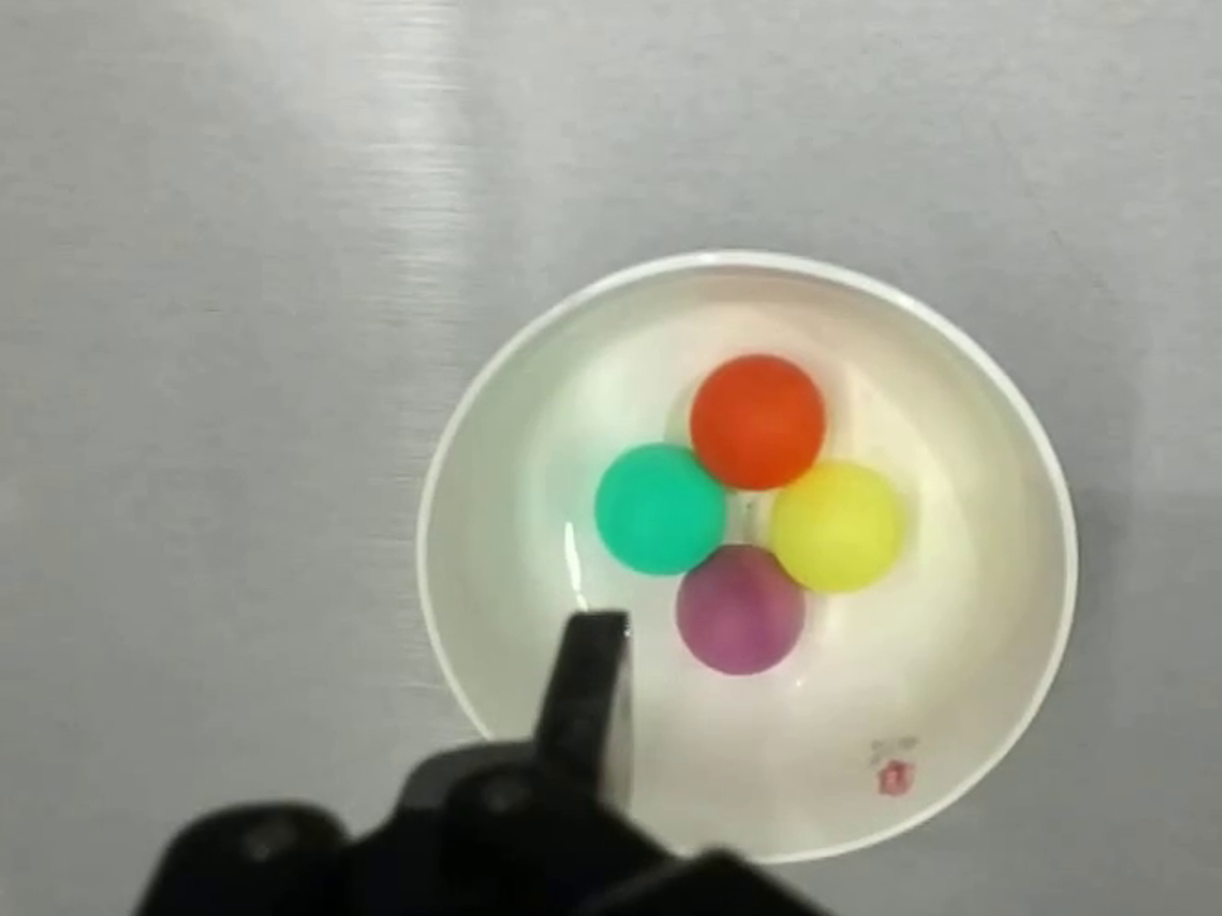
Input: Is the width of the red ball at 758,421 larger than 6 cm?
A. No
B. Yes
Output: A. No
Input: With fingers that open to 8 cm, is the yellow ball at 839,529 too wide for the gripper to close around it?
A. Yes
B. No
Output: B. No
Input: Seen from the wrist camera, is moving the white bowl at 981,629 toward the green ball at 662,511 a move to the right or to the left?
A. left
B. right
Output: A. left
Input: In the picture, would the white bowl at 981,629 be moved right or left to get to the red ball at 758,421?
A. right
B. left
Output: B. left
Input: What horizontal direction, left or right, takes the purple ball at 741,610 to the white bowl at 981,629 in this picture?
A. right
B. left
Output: A. right
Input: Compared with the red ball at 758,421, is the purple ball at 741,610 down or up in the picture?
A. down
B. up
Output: A. down
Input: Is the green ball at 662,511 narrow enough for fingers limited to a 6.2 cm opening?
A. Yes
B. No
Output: A. Yes
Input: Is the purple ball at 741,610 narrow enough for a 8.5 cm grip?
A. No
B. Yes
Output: B. Yes
